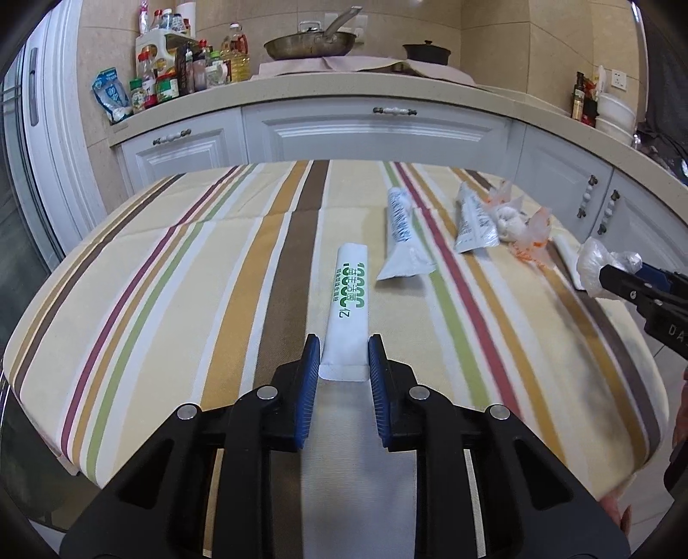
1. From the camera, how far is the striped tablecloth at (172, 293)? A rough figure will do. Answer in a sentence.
Measured from the camera, the striped tablecloth at (172, 293) is 20 cm away.
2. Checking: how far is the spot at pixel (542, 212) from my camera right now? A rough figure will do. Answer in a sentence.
From the lens, the spot at pixel (542, 212) is about 21 cm away.
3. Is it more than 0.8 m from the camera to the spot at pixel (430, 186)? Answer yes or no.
No.
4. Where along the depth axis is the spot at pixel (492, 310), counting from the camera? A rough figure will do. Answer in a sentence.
The distance from the camera to the spot at pixel (492, 310) is 18 cm.
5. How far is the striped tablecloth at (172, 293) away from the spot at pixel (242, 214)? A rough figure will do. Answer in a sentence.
Between the striped tablecloth at (172, 293) and the spot at pixel (242, 214), the distance is 14 cm.
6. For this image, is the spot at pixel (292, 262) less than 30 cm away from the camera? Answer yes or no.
Yes.
